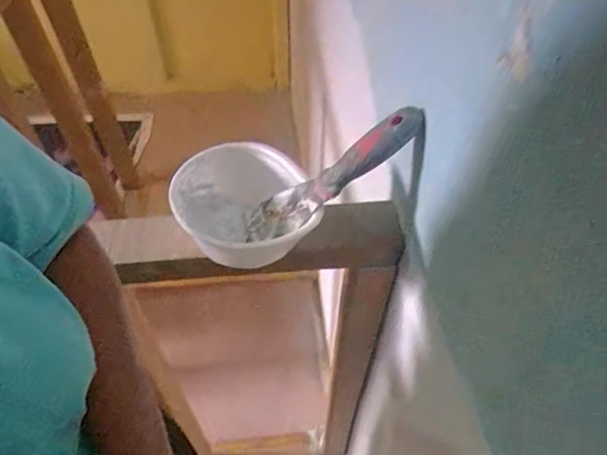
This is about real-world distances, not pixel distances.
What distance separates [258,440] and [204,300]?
49.9cm

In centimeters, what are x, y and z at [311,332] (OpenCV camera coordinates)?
(2.4, 32.6, 138.2)

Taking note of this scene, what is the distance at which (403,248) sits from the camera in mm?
496

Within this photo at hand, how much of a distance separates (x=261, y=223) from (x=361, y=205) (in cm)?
12.5

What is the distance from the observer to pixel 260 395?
1.347 metres

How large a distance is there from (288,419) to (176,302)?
0.532 m

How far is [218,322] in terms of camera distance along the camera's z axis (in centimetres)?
146.0

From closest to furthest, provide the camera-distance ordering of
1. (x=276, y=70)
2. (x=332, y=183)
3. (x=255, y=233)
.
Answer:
(x=332, y=183) → (x=255, y=233) → (x=276, y=70)

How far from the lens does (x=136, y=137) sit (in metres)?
1.903

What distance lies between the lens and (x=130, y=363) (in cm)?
29.8

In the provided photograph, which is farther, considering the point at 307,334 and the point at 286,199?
the point at 307,334

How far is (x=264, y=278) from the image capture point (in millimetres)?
1475

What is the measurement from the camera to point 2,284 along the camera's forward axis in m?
0.220

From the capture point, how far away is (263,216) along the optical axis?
437 millimetres

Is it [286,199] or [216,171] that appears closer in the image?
[286,199]

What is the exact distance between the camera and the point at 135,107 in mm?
1983

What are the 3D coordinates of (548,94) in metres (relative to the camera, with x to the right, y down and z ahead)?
(0.210, -0.114, 0.381)

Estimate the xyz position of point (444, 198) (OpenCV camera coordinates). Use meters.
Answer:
(0.207, -0.043, 0.651)

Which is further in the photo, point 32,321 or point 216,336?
point 216,336

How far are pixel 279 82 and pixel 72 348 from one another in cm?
217.5

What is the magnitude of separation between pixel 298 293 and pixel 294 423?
380mm

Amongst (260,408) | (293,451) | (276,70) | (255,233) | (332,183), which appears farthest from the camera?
(276,70)

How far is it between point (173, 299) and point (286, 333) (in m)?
0.404
